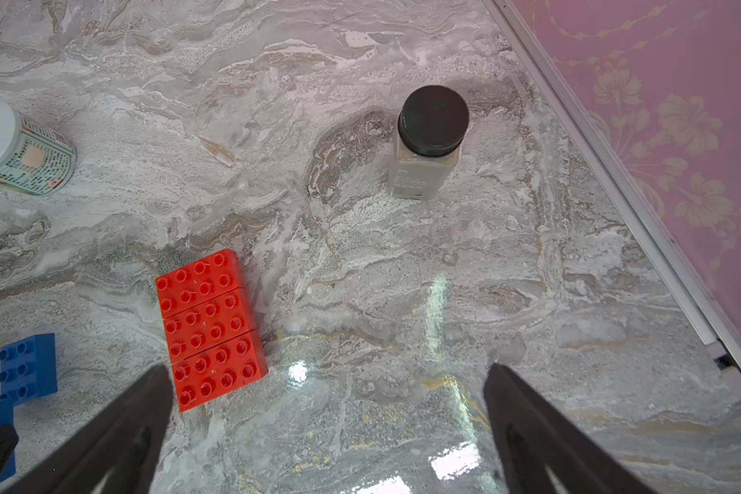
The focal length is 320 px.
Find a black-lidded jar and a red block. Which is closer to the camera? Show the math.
Black-lidded jar: at (435, 114), depth ≈ 20.6 cm
Red block: at (223, 369), depth ≈ 24.0 cm
Compare the depths: 20.6 < 24.0
Answer: black-lidded jar
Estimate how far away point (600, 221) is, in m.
0.281
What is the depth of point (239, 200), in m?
0.317
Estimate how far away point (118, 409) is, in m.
0.077
